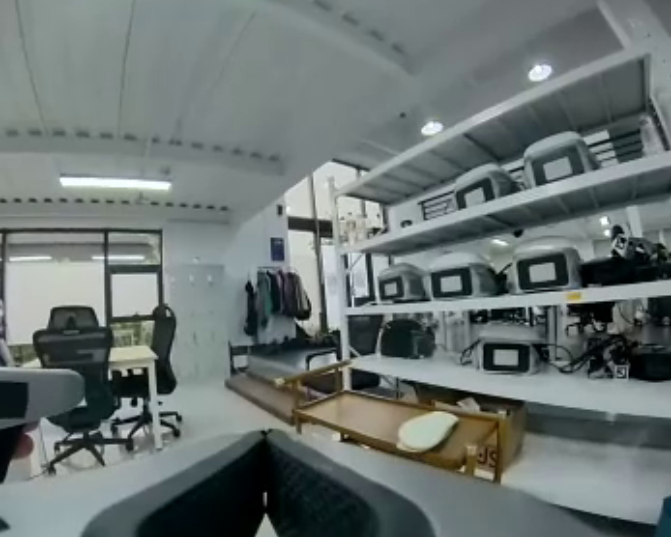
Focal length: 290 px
which nearer the cart seen at (x=350, y=422) vs point (x=97, y=197)	the cart seen at (x=350, y=422)
point (x=381, y=145) vs point (x=352, y=435) closest	point (x=352, y=435)
point (x=145, y=319) camera depth	3.9 meters
distance camera to point (x=325, y=49)	1.9 meters
camera range to point (x=215, y=116)	2.4 meters
point (x=47, y=286) observed depth	3.0 meters
3D dist the cart seen at (x=350, y=422) to point (x=97, y=197)	4.4 meters
